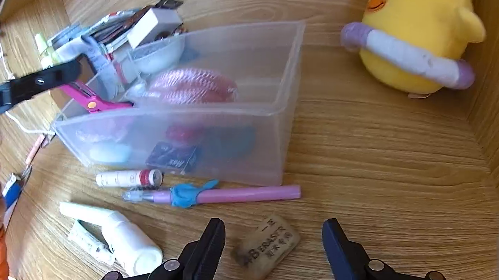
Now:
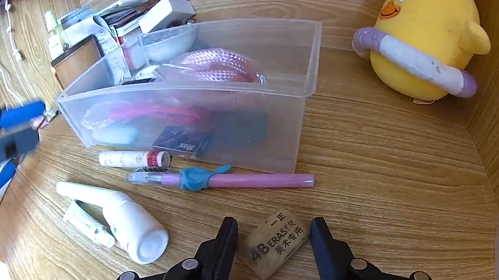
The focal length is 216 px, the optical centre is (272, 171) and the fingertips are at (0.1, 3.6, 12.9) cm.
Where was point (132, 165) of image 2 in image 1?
[126, 184]
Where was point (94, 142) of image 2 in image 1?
[92, 162]
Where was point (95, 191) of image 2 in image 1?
[95, 210]
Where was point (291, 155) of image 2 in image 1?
[276, 167]
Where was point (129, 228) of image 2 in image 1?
[126, 247]
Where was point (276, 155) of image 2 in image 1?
[262, 167]
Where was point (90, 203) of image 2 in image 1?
[91, 222]
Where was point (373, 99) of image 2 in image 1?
[365, 97]
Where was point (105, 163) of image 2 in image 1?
[102, 183]
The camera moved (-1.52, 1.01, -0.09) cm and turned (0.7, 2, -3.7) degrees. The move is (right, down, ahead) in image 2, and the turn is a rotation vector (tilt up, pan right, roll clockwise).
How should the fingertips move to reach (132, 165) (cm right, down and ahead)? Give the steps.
In image 1: (126, 184)
Lens distortion: too large to triangulate
Estimated depth ≈ 15.8 cm
Right of the camera ≈ -12.1 cm
Down from the camera ≈ -0.5 cm
From the fingertips = (right, down, depth) − fingertips = (-12.1, -0.5, 15.8) − (0.1, 3.6, 12.9) = (-12.2, -4.1, 2.9) cm
Is that point where the fingertips would close? no
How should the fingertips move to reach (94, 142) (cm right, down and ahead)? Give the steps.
In image 1: (92, 162)
Lens distortion: too large to triangulate
Estimated depth ≈ 18.7 cm
Right of the camera ≈ -20.9 cm
Down from the camera ≈ -3.3 cm
From the fingertips = (right, down, depth) − fingertips = (-20.9, -3.3, 18.7) − (0.1, 3.6, 12.9) = (-21.0, -6.9, 5.8) cm
Is that point where the fingertips would close? no
